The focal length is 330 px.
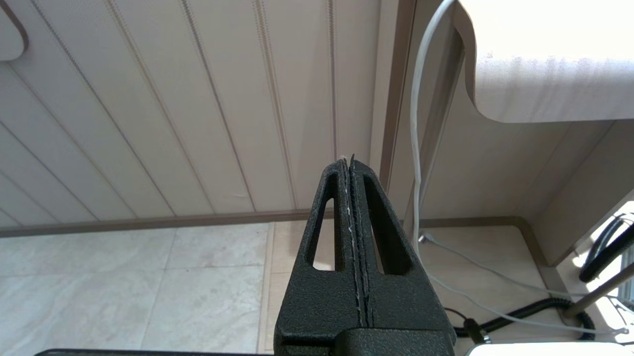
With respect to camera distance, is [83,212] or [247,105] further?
[83,212]

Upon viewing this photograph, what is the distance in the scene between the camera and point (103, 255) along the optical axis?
1.075 metres

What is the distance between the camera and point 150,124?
0.817 meters

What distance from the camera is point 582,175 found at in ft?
2.708

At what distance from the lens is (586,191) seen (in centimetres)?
82.2

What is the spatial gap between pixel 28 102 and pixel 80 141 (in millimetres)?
130

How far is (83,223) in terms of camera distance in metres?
1.125

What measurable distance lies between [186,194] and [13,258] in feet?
2.143

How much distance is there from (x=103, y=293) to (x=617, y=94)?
120.1 cm

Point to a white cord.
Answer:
(414, 123)

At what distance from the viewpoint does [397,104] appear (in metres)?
0.683

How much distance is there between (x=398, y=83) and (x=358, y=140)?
0.857ft

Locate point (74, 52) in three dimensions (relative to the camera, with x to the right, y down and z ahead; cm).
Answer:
(-48.4, -25.1, 67.8)

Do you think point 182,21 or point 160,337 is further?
point 160,337

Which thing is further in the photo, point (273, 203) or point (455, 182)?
point (273, 203)

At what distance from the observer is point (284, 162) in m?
0.929

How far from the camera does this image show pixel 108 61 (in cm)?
69.3

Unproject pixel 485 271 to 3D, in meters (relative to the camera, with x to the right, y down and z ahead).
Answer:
(0.491, 0.271, 0.955)
